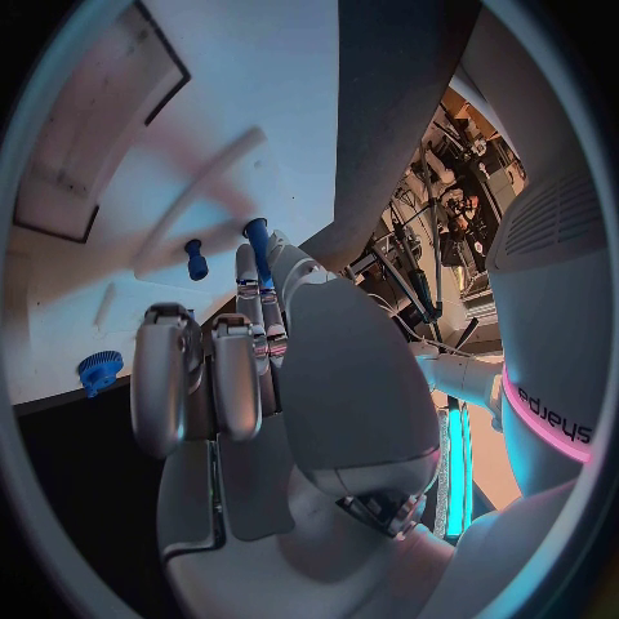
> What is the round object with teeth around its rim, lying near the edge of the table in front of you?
It is a gear.
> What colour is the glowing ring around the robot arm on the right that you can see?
The glowing ring is pink.
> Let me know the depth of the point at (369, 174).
175 mm
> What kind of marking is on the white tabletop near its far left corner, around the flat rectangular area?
Black corner lines
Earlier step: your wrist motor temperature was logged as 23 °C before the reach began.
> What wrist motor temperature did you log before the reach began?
23 °C
